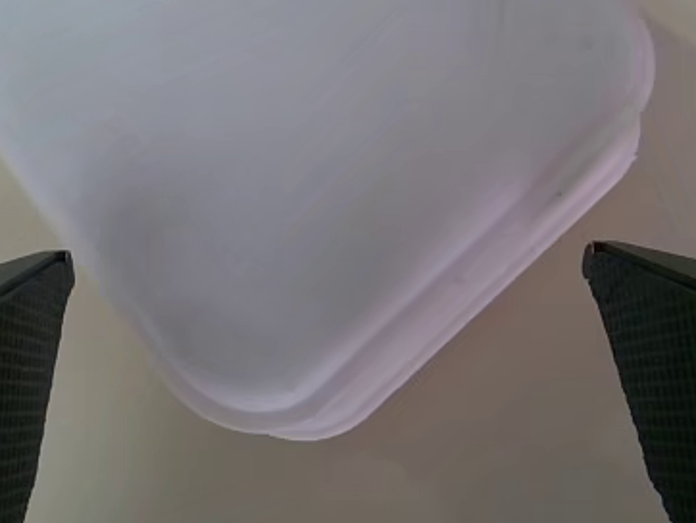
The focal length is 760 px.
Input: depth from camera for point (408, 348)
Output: 4.1 in
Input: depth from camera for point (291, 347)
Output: 3.8 in
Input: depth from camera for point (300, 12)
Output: 4.5 in
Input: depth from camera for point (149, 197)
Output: 4.3 in
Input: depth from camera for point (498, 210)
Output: 3.9 in
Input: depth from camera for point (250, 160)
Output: 4.2 in
